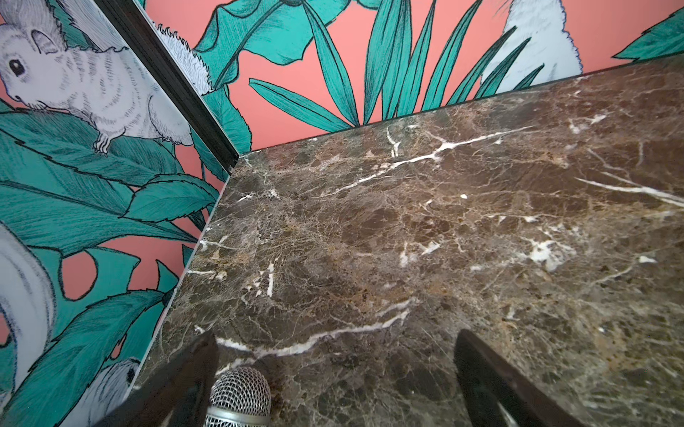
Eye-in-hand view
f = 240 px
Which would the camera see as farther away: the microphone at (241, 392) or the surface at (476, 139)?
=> surface at (476, 139)
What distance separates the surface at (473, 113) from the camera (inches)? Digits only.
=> 13.4
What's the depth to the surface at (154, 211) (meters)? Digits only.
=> 0.358
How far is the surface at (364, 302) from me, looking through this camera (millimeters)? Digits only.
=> 228
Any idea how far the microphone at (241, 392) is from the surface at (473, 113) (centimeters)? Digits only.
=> 40.1
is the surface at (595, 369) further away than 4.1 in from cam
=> Yep
